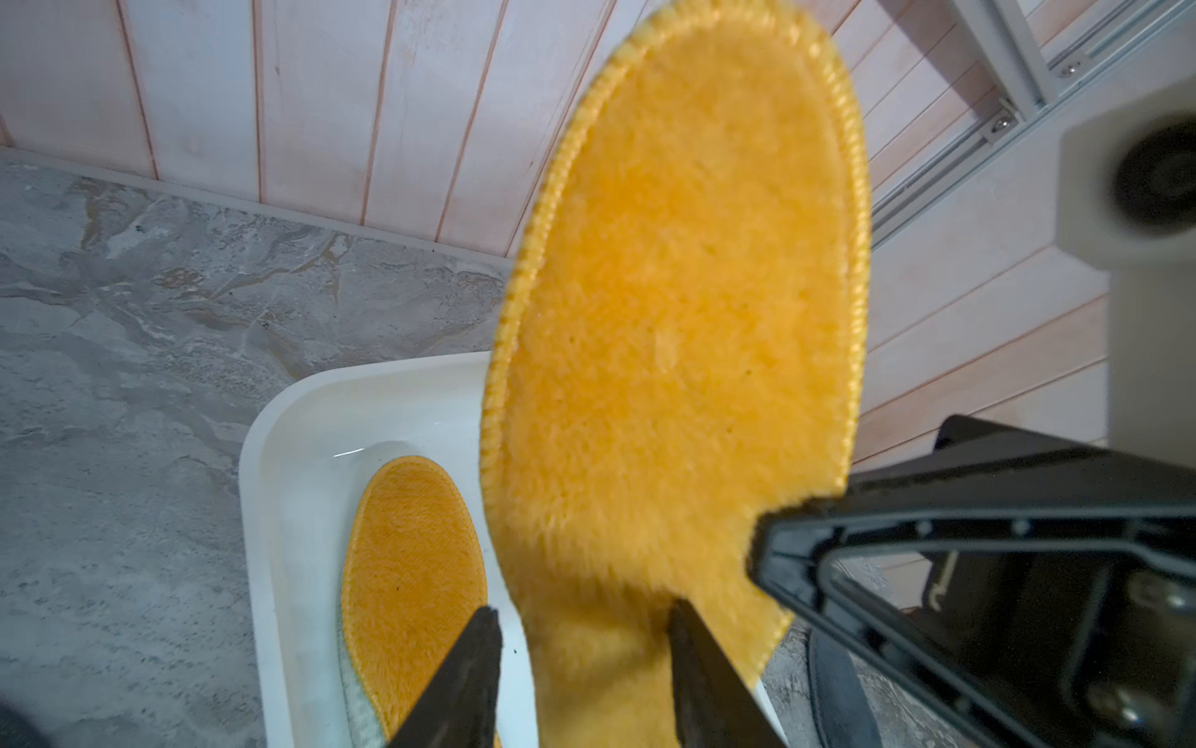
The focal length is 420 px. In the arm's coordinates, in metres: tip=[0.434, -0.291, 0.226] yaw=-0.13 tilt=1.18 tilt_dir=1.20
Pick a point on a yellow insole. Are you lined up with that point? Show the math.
Yellow insole: pixel (413, 583)
Where the gripper would land if lowered vertically: (409, 682)
Error right in the picture ~ -0.014 m
Error up in the picture ~ 0.043 m
Picture right, in the arm's axes = (cos(yaw), sin(yaw)) = (cos(-0.13), sin(-0.13)) = (0.992, -0.130)
Picture up, in the arm's axes = (-sin(yaw), cos(yaw)) = (0.130, 0.992)
Move = error right * picture right + error up * picture up = -0.014 * (0.992, -0.130) + 0.043 * (0.130, 0.992) = (-0.008, 0.044) m
New position = tip + move = (0.434, -0.291) + (-0.008, 0.044) = (0.426, -0.247) m
Distance to move = sqrt((-0.008)**2 + 0.044**2) = 0.045 m
Lined up (within 0.02 m)? 0.045 >= 0.02, so no
